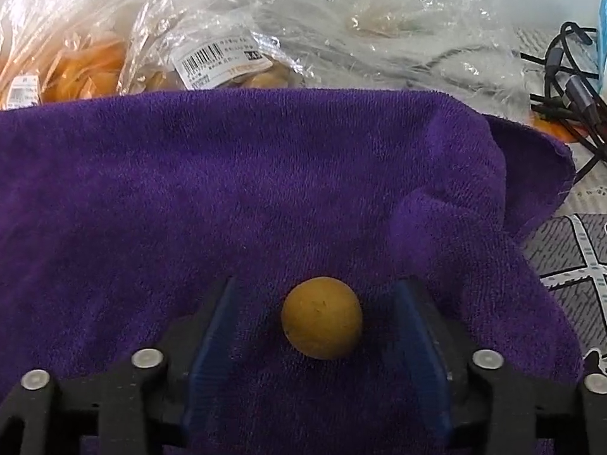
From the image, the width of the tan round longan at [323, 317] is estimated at 1.0 in.
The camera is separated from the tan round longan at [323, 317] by 4.4 in.
